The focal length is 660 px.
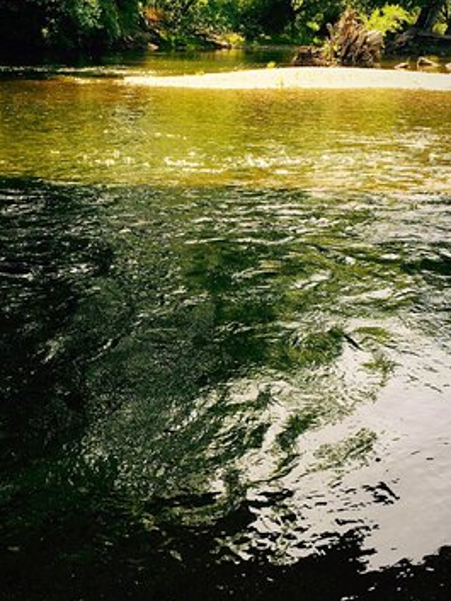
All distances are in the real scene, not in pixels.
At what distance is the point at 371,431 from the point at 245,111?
8.83 meters

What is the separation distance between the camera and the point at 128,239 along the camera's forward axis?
15.2ft

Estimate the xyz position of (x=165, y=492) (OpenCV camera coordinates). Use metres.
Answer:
(-0.20, 0.64, 2.18)

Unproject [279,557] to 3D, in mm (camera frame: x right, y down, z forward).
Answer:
(157, 749, 1938)

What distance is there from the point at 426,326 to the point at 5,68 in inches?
602

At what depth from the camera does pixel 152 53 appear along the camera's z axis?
2605 centimetres

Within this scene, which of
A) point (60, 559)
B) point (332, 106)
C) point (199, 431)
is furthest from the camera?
point (332, 106)

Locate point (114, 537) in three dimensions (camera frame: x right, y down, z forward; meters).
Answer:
(-0.33, 0.71, 1.96)

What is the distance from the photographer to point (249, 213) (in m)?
5.38

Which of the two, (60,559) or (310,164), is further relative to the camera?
(310,164)

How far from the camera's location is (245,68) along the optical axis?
19177 millimetres

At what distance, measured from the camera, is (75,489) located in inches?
85.1

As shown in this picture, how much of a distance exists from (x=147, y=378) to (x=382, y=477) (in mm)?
1064

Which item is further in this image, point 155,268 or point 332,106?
point 332,106

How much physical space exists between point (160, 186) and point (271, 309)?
277cm

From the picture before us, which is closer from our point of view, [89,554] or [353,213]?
[89,554]

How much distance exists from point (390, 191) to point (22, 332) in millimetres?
4113

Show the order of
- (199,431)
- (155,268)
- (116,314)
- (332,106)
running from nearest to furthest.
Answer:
(199,431)
(116,314)
(155,268)
(332,106)

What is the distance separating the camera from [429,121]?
34.7ft

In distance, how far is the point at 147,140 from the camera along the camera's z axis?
801 cm

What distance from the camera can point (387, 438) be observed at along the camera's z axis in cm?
256

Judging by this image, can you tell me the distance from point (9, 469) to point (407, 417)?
1.56 m

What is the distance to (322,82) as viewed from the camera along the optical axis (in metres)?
16.3
